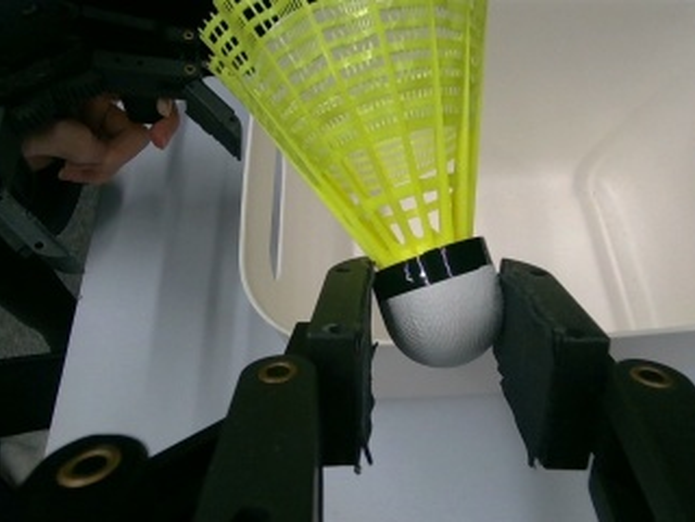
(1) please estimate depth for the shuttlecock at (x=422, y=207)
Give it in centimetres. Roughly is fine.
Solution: 9cm
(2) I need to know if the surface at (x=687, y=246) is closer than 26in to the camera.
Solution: Yep
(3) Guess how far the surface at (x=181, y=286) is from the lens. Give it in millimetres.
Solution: 342mm
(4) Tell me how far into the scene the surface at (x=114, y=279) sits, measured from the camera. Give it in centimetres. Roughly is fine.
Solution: 35cm
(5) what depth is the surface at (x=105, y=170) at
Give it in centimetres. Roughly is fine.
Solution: 30cm
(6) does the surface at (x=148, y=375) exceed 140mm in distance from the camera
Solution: Yep
